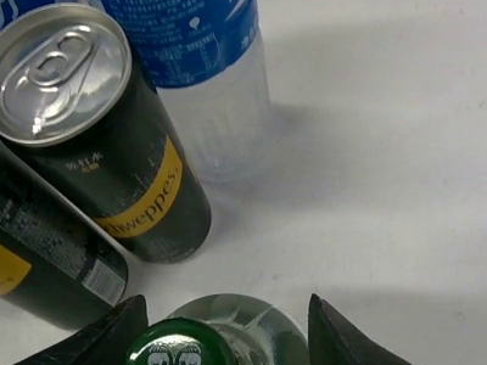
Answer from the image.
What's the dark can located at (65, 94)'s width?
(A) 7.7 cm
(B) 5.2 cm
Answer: (B)
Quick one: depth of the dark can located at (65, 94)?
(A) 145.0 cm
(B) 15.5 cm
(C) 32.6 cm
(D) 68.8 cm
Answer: (B)
